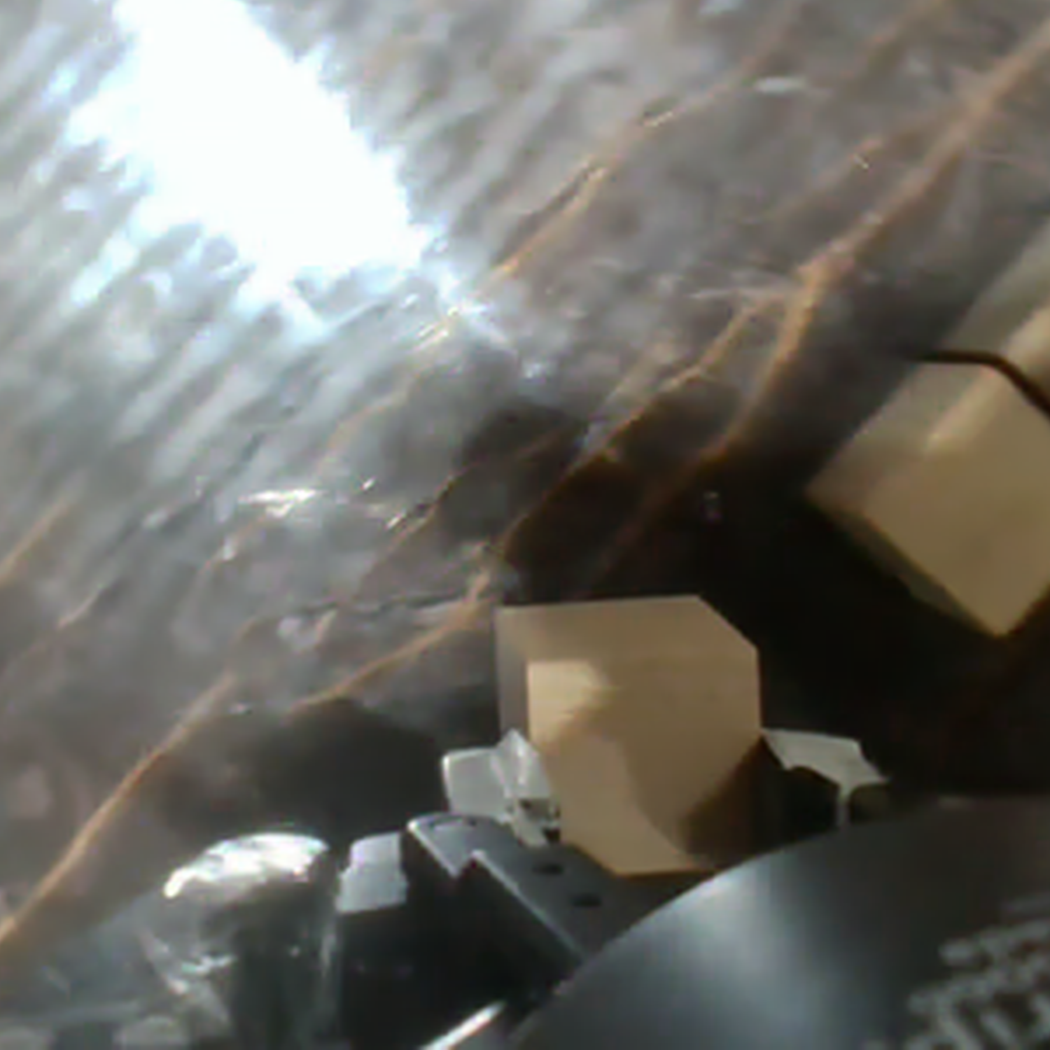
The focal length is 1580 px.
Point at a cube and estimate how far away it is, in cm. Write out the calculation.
Location: (974, 502)
Edges: (900, 571), (1040, 414)
Apparent size = √((1040 − 900)² + (571 − 414)²) = 210 px
Real size ≈ 3.1 cm
Depth = focal length × real size / apparent size = 1580 × 3.1 / 210 = 23.3 cm
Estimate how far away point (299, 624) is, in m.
0.270
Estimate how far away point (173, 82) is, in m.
0.262
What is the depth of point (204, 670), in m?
0.271
